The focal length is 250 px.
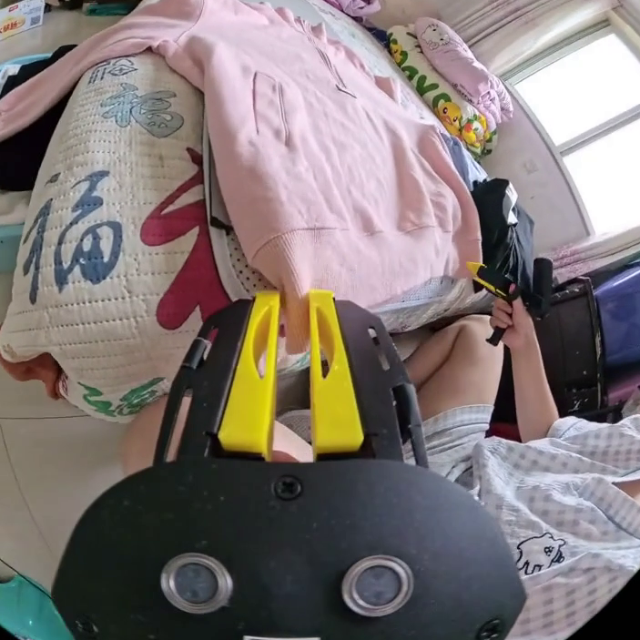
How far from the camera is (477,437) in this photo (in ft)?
1.36

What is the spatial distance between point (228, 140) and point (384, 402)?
0.20m

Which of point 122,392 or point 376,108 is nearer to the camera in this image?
point 122,392

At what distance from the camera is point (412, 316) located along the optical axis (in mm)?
469

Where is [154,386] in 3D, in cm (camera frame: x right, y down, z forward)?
(-13.5, 5.9, 18.0)

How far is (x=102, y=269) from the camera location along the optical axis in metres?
0.12

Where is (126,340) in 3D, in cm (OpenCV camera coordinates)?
(-12.2, 1.7, 13.3)

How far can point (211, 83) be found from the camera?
148mm

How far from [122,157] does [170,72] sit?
15.1 centimetres

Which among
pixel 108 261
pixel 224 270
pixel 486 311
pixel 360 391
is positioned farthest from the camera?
pixel 486 311

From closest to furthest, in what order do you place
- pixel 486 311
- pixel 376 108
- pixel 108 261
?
1. pixel 108 261
2. pixel 376 108
3. pixel 486 311

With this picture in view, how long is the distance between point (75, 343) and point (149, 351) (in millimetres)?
54

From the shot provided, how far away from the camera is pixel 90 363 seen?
5.12 inches

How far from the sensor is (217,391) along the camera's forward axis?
0.07 m

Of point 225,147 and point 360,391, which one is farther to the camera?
point 225,147

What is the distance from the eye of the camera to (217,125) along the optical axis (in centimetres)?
15.6

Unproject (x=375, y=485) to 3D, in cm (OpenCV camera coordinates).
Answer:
(1.3, 3.7, 5.0)

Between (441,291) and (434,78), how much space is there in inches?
52.67

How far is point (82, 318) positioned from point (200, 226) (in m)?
0.10

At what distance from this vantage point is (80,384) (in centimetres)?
14.3

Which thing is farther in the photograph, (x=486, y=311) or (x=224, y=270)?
(x=486, y=311)

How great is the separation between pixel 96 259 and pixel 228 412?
132 mm

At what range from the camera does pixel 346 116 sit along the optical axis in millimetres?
286
